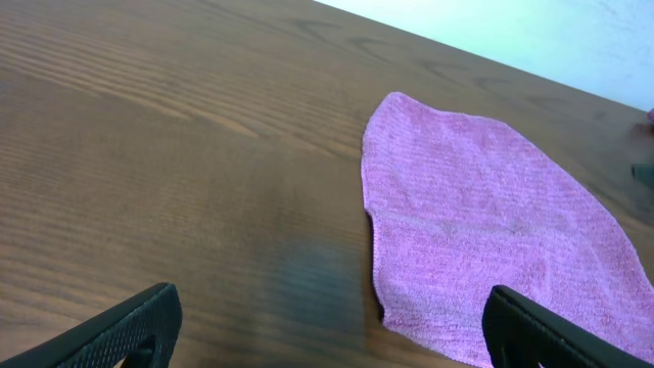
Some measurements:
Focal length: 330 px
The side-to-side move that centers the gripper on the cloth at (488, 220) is 15.6 centimetres right.
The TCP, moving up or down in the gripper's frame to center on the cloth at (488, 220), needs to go 10.0 centimetres down.
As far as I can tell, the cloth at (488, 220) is 32.1 centimetres from the camera.
